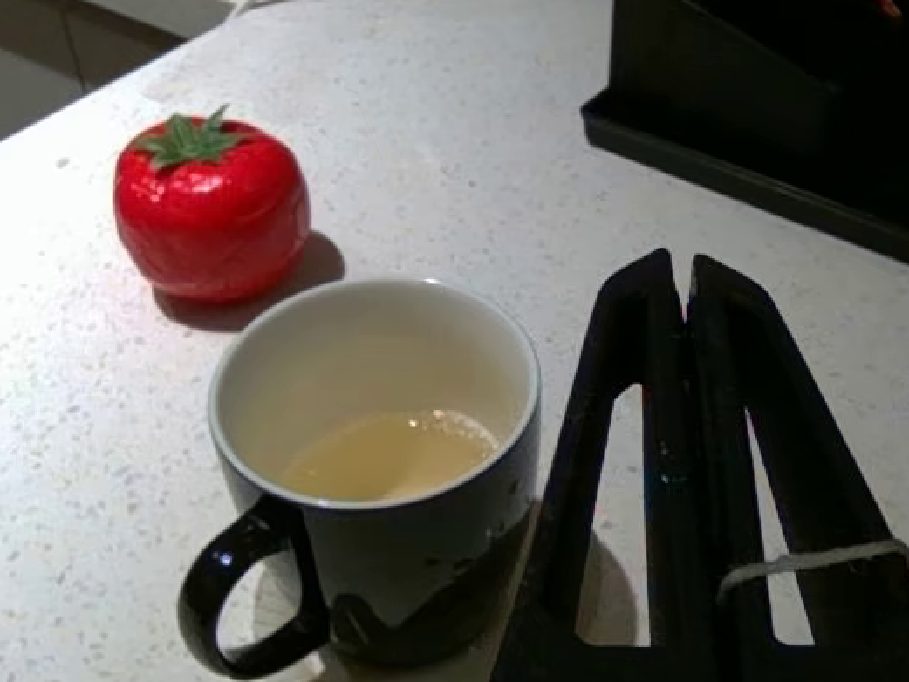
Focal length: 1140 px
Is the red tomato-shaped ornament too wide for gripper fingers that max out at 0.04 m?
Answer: yes
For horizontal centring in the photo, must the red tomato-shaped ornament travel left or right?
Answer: right
